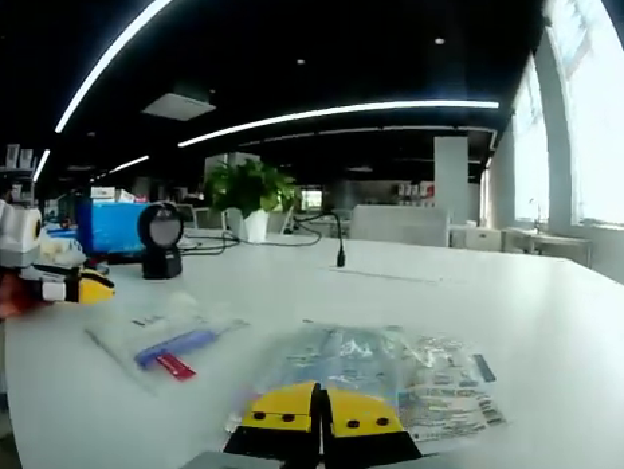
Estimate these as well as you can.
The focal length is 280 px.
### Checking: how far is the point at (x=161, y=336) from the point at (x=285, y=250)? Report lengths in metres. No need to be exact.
0.58 m

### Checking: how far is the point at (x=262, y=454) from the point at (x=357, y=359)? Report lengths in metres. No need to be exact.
0.15 m

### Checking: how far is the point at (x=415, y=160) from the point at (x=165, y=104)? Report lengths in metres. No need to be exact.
4.43 m

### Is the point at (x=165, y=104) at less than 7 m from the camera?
yes

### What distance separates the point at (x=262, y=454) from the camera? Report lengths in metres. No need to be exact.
0.06 m

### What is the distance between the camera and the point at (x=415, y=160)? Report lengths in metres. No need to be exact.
5.01 m

